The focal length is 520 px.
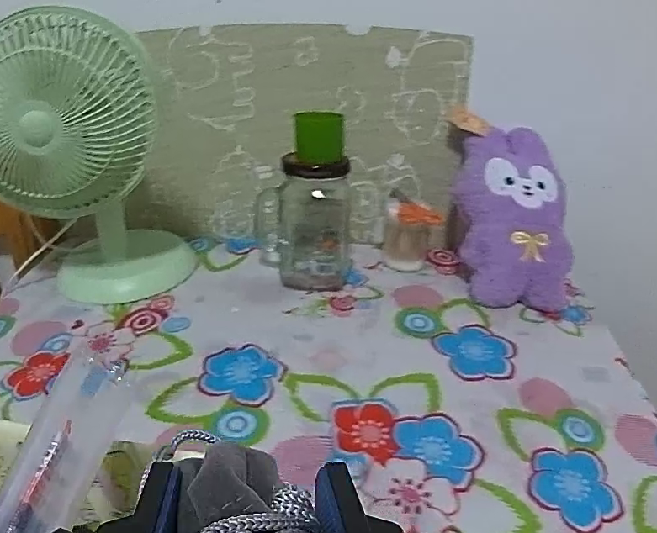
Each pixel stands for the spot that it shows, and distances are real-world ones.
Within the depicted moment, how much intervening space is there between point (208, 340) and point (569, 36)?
1.858 feet

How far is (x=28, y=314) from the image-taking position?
500mm

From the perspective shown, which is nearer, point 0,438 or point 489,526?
point 0,438

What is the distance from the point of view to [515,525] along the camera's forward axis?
0.971 ft

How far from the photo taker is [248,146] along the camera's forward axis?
64.3cm

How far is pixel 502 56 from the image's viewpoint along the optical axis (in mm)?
581

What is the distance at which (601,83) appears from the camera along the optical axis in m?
0.583

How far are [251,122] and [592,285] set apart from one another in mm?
531

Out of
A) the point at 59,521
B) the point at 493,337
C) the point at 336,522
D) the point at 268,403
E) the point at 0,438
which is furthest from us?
the point at 493,337

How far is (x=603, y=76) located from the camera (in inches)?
22.82

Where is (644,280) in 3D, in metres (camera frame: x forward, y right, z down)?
(0.694, 0.491, 0.001)

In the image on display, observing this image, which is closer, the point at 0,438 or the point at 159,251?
the point at 0,438

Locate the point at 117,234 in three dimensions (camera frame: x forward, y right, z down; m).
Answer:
(0.564, -0.241, -0.042)

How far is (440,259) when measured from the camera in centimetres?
65.5

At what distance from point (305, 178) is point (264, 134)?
0.156m

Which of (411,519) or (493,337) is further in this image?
(493,337)

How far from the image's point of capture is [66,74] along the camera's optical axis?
0.383 meters

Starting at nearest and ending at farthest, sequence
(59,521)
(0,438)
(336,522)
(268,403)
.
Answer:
(336,522) → (59,521) → (0,438) → (268,403)

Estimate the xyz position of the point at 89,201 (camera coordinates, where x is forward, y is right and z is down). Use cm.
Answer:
(46.6, -22.9, -7.0)

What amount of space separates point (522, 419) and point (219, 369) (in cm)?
26.1

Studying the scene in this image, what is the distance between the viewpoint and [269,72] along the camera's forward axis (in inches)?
23.68

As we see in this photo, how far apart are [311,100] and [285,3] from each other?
12.6 centimetres

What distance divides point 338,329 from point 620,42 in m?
0.529
